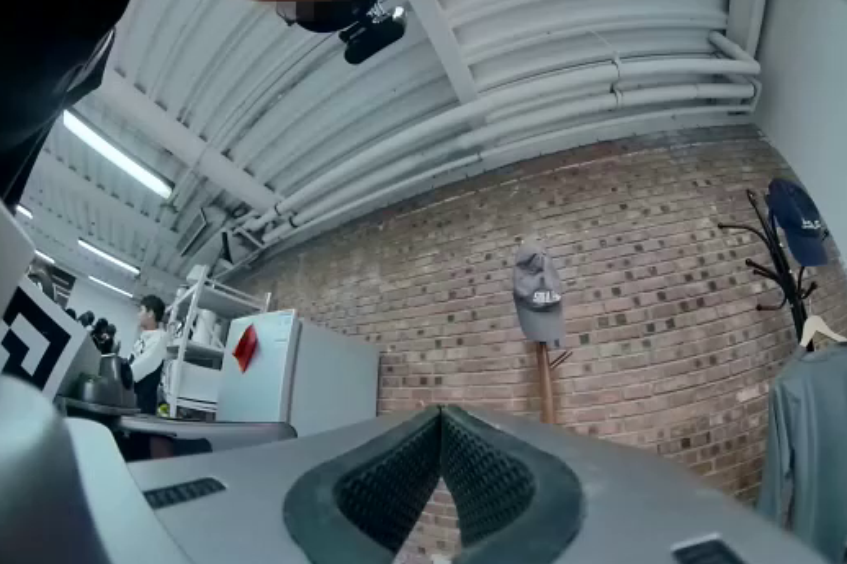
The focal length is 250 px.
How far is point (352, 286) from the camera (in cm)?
157.5
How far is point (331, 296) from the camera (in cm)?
163.3
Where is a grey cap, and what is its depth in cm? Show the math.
Location: (535, 278)
Edges: (534, 242), (540, 343)
Apparent span = √((540 - 534)² + (343 - 242)²) = 101 px
Actual span ≈ 26.9 cm
Depth = focal length × actual span / apparent span = 250 × 26.9 / 101 = 66.6 cm
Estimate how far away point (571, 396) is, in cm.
83.2
